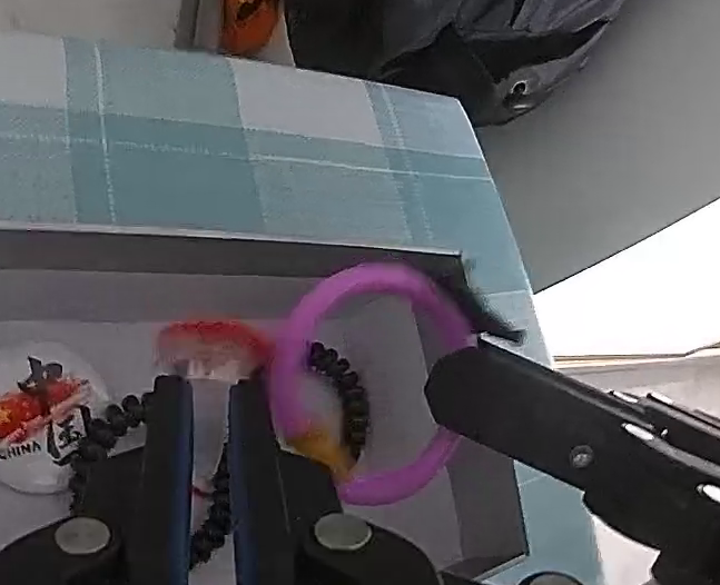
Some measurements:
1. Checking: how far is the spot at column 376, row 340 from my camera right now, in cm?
23.7
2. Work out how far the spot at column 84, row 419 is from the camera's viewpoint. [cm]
17.4
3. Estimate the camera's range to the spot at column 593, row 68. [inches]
19.2
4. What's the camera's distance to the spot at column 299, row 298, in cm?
20.7
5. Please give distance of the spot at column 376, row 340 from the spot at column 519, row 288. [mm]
123
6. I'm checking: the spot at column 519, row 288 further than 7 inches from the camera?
yes
